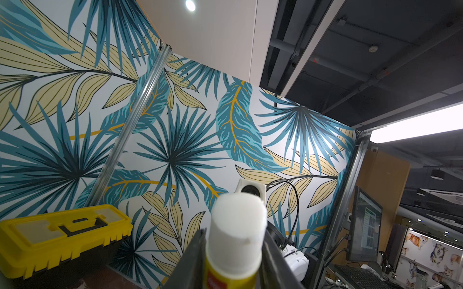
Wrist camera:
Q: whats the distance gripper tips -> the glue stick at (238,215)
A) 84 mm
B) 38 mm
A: B
